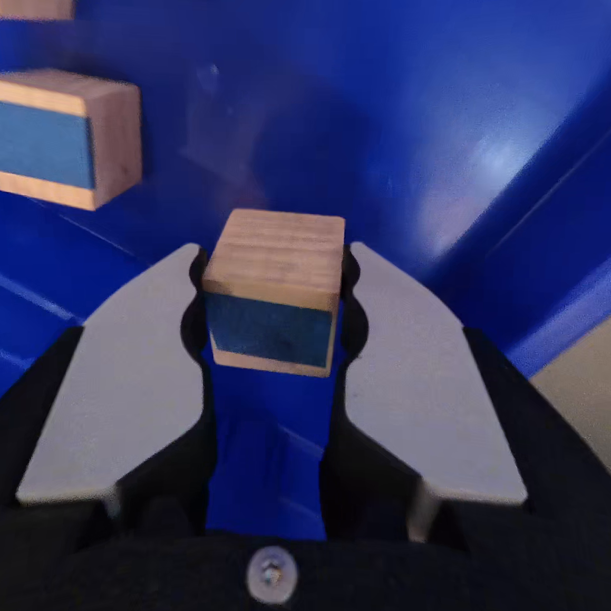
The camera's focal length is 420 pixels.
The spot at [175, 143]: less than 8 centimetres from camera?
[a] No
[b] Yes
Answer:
a
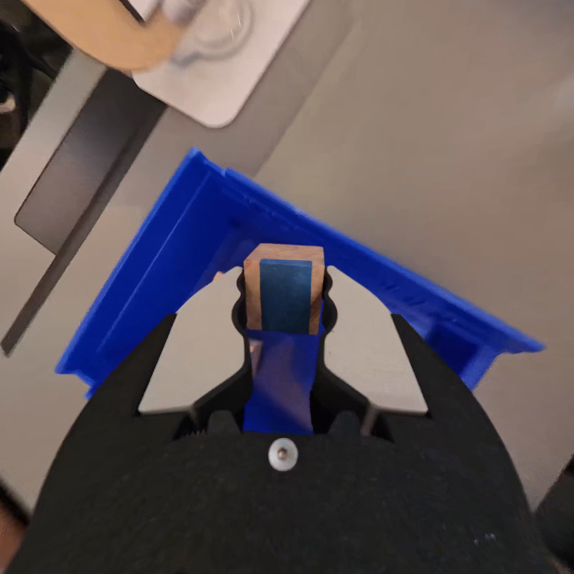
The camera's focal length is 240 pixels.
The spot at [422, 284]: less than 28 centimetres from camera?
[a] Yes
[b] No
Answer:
a
